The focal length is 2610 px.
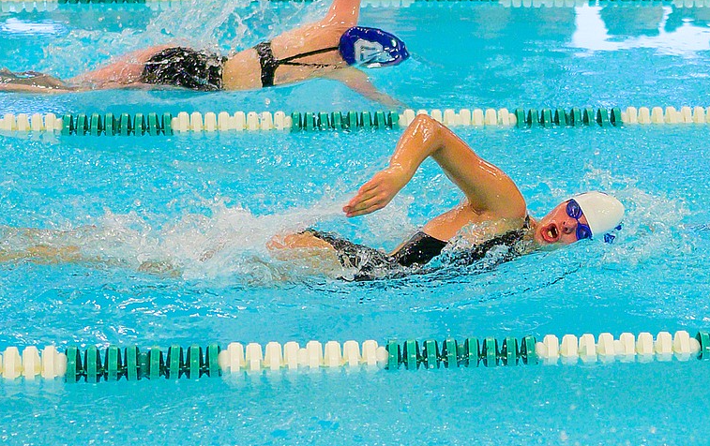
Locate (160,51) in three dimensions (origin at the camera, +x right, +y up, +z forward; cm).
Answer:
(-73, 65, 982)

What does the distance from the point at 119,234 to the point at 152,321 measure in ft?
1.56

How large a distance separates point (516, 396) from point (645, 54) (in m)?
5.57

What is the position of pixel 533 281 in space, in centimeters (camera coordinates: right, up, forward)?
(47, -15, 691)

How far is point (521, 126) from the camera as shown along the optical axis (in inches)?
377

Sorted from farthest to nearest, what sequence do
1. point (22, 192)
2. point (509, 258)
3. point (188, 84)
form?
point (188, 84) → point (22, 192) → point (509, 258)

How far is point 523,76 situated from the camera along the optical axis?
35.1 feet

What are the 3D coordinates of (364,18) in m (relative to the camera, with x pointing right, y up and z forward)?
(0.04, 0.97, 12.35)

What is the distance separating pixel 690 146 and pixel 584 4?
3.84m

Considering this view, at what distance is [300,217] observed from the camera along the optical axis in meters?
7.42

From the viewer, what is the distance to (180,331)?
6.42 meters

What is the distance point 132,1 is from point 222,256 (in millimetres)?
6027

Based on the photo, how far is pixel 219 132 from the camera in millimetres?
9458

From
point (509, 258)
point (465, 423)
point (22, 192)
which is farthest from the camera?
point (22, 192)

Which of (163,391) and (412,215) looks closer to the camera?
(163,391)

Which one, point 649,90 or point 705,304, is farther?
point 649,90

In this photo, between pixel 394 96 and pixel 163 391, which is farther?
pixel 394 96

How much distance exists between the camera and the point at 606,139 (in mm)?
9298

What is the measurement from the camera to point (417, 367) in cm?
609

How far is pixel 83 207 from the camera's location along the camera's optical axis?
7.96 meters

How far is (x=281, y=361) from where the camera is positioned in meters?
6.05

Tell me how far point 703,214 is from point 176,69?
8.57 feet

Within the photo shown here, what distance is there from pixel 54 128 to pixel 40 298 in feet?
9.05
